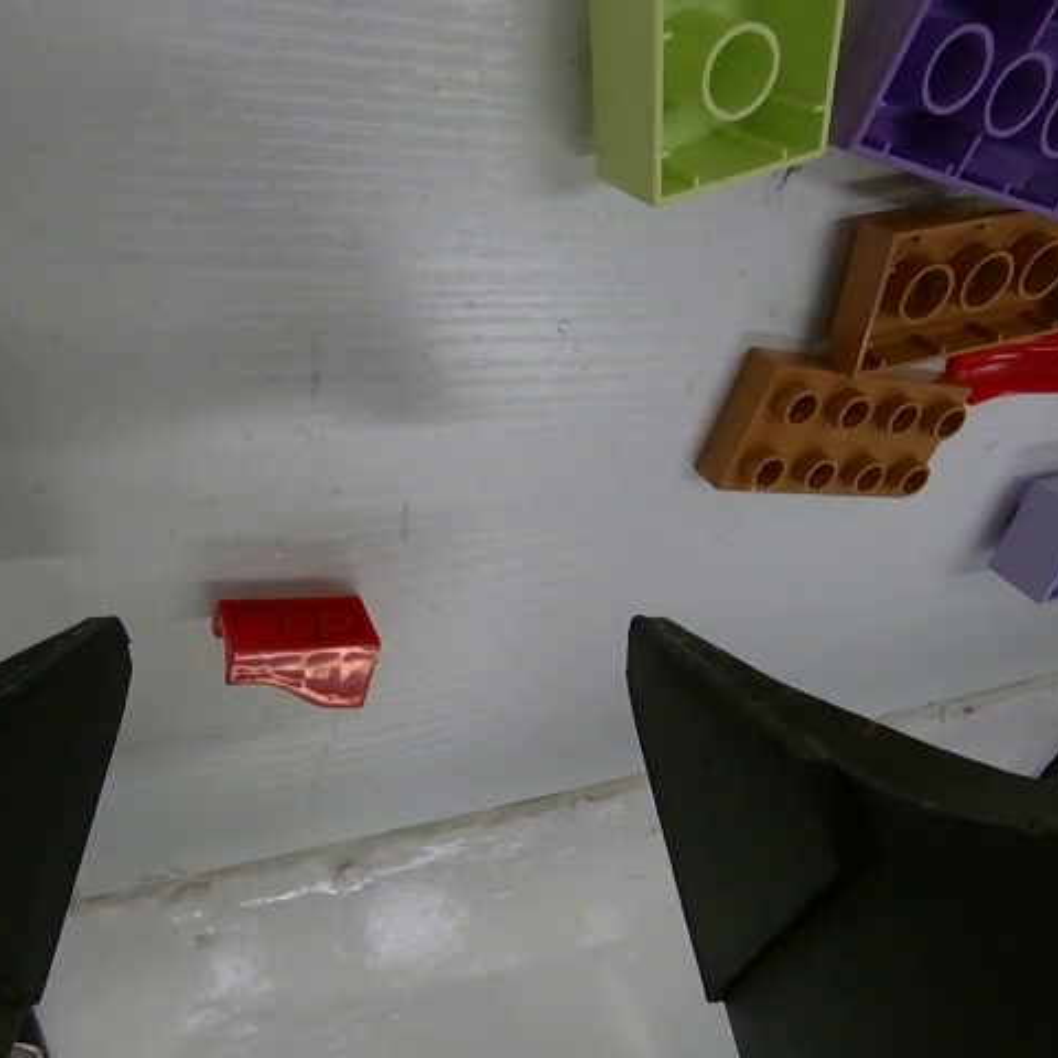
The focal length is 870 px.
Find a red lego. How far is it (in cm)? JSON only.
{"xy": [314, 649], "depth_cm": 17.6}
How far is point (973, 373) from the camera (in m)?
0.205
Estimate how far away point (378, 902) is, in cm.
26.4
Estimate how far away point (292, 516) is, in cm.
17.3
